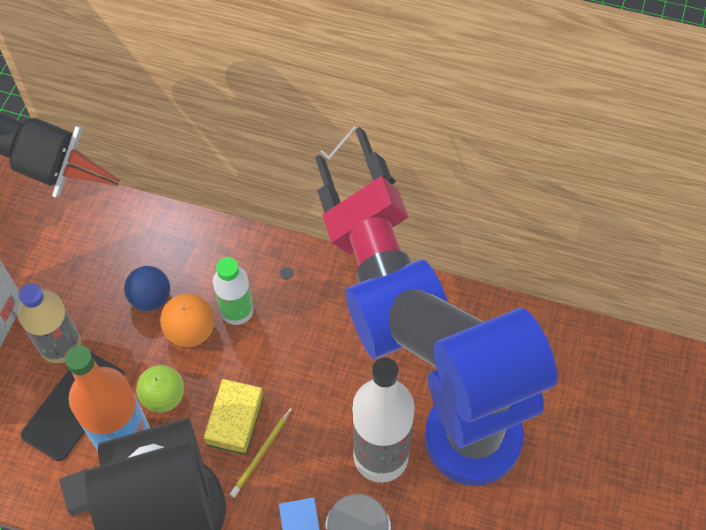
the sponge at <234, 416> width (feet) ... 0.2
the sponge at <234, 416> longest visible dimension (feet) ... 0.3
